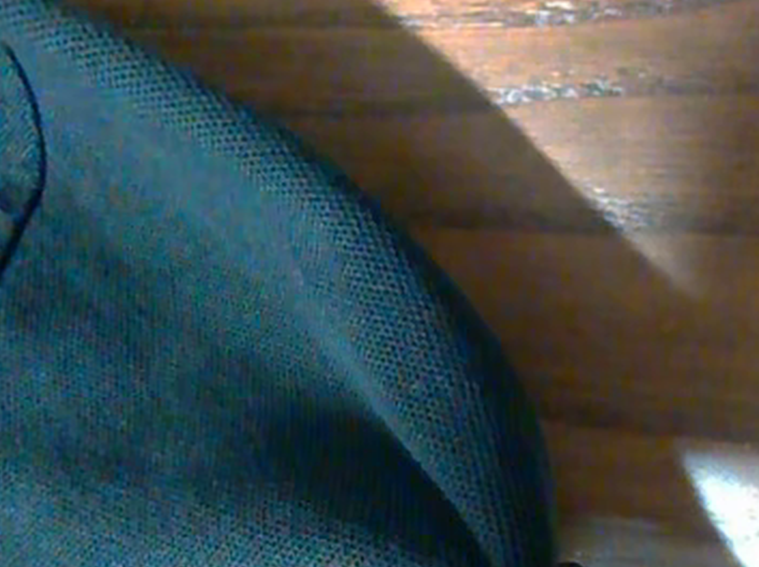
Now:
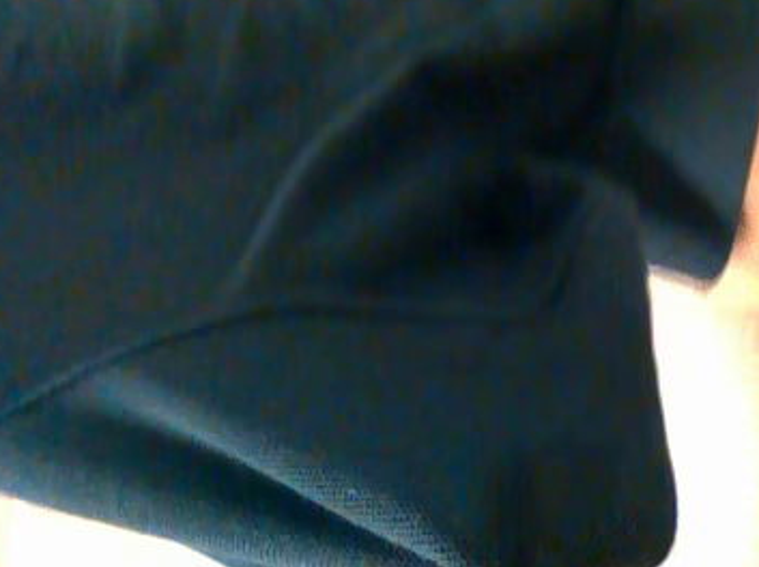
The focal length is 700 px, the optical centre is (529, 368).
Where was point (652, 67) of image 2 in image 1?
out of view
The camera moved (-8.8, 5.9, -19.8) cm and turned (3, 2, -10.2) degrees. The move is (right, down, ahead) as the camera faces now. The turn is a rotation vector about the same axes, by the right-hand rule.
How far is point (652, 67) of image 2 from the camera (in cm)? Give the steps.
Match in image 1: out of view, so can't triangulate
Estimated depth ~ 29.3 cm
